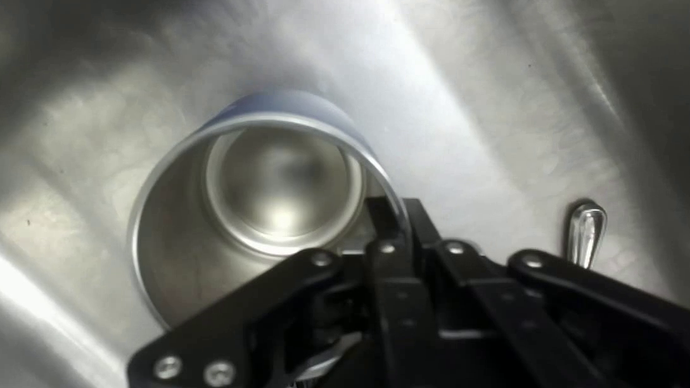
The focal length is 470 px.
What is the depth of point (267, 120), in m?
0.139
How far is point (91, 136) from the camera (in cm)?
27.9
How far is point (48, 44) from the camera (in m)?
0.262
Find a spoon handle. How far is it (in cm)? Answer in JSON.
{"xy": [586, 234], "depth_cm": 29.9}
